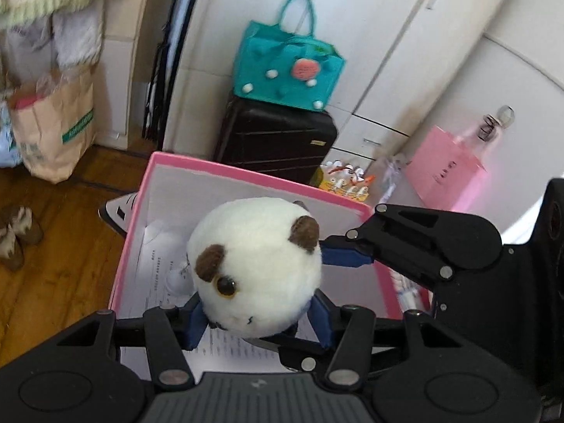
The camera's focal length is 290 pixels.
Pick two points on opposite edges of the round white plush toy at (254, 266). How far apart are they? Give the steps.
Actual size ~ 6.4 cm
Edges: (248, 198), (262, 337)
Size in pixels = sqrt((262 - 248)**2 + (337 - 198)**2) = 140 px
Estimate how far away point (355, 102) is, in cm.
101.1
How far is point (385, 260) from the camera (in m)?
0.155
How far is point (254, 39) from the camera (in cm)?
62.4
